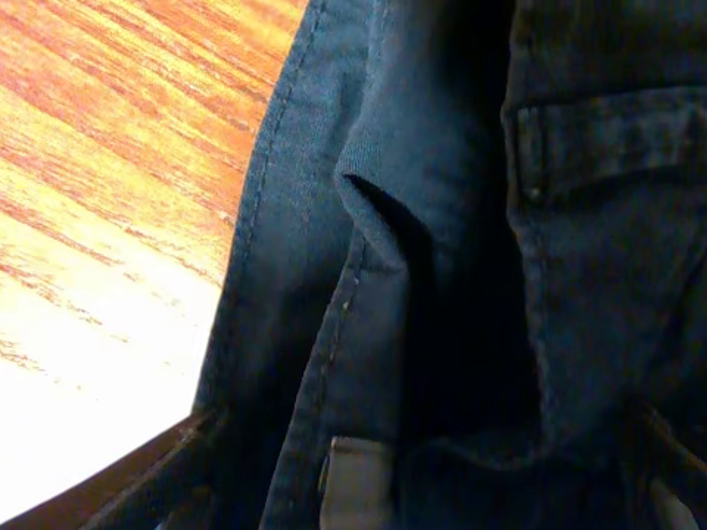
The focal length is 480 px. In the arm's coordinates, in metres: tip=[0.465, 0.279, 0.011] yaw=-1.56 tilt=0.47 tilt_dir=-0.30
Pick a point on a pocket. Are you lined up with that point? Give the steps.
Pocket: at (650, 134)
Where the gripper would land: (423, 438)
Offset right in the image ≈ 0.046 m
Offset up in the image ≈ 0.062 m
Image right, in the arm's axes = (cos(yaw), sin(yaw)) = (cos(-1.56), sin(-1.56)) = (0.011, -1.000)
Image up, in the arm's axes = (-sin(yaw), cos(yaw)) = (1.000, 0.011)
Move = offset right · image right + offset up · image up = 0.046 · (0.011, -1.000) + 0.062 · (1.000, 0.011) = (0.063, -0.045) m
Goal = tip + move = (0.465, 0.279) + (0.063, -0.045) = (0.528, 0.234) m
Distance to move = √(0.063² + (-0.045)²) = 0.077 m
Lined up (within 0.02 m)? 0.077 ≥ 0.02, so no
